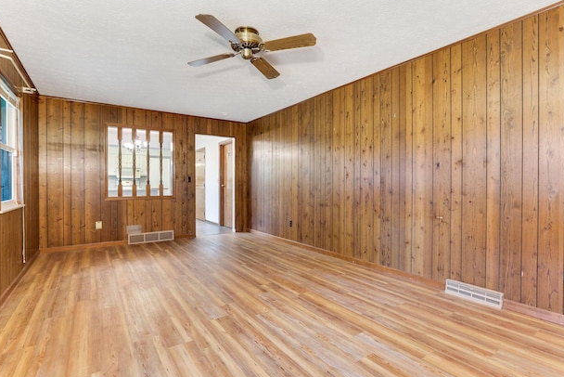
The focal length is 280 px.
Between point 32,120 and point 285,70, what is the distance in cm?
364

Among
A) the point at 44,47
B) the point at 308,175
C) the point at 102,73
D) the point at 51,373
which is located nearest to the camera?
the point at 51,373

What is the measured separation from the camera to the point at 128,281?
314 cm

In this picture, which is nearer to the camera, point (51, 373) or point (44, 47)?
point (51, 373)

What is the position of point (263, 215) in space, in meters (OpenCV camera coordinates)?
(-0.38, 0.58, 5.92)

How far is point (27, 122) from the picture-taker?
370 cm

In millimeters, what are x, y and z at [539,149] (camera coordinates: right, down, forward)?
(2121, -316, 2312)

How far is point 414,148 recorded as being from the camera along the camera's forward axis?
10.5 feet

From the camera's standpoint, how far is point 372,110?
3.67 m

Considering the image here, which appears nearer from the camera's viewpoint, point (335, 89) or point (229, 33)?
point (229, 33)

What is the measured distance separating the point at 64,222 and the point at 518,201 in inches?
239

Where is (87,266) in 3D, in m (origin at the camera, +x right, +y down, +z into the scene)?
(-2.54, 1.03, 3.72)

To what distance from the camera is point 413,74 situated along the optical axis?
10.5 ft

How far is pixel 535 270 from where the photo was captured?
7.60ft

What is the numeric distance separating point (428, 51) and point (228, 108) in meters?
3.39

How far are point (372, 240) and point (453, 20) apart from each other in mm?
2464

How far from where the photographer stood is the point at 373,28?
8.38ft

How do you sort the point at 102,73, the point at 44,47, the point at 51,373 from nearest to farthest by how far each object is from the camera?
the point at 51,373, the point at 44,47, the point at 102,73

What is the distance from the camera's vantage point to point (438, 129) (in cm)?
298

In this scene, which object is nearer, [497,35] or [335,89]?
[497,35]

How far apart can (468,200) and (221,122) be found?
16.2 feet

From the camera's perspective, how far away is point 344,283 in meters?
3.09

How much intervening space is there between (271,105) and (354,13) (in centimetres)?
287
